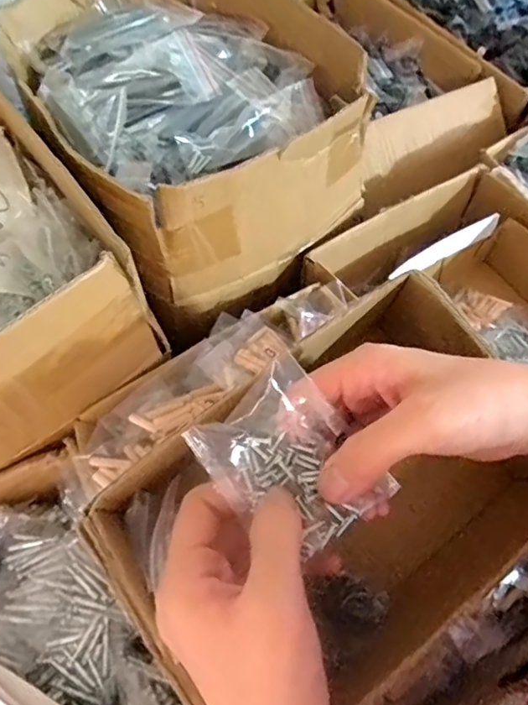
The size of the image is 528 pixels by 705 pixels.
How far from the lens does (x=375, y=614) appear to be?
1.051 feet

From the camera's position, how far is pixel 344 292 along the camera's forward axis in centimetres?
47.0

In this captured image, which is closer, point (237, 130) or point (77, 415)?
point (77, 415)

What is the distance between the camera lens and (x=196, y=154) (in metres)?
0.445

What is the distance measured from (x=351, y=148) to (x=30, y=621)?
18.06 inches

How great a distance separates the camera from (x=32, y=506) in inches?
17.05

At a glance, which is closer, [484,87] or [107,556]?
[107,556]

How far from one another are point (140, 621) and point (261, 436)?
4.40 inches

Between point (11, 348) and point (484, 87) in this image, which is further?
point (484, 87)

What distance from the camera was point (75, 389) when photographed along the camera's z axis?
394 millimetres

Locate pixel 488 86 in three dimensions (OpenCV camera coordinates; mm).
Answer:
(277, -327, 644)

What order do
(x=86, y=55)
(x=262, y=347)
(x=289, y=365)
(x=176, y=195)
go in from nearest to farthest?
(x=289, y=365) < (x=176, y=195) < (x=262, y=347) < (x=86, y=55)

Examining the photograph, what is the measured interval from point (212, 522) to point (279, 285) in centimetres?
30.4

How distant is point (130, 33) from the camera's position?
0.542 metres

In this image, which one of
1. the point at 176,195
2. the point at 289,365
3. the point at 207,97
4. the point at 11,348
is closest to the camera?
the point at 289,365

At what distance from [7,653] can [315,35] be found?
0.579 metres

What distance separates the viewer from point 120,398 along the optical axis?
16.62 inches

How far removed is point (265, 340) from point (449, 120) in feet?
1.329

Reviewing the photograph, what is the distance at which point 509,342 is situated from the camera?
1.715 ft

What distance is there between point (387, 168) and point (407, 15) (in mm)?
292

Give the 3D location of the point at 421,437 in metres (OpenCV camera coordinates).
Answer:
(0.072, 0.039, 0.240)

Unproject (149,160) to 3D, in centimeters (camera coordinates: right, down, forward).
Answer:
(-9.9, -16.5, 45.3)

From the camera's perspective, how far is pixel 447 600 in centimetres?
35.0
